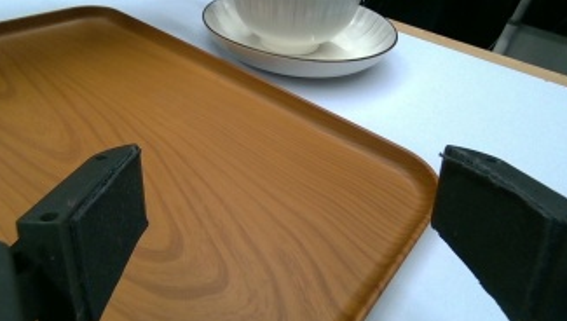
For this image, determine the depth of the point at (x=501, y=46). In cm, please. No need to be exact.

145 cm.

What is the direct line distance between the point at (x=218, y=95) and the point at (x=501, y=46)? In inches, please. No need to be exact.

59 in.

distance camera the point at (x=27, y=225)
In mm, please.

60 mm.

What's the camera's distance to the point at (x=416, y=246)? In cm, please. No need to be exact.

21 cm.

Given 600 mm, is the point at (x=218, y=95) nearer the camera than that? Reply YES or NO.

YES.

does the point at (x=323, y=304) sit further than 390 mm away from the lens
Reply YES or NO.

NO.

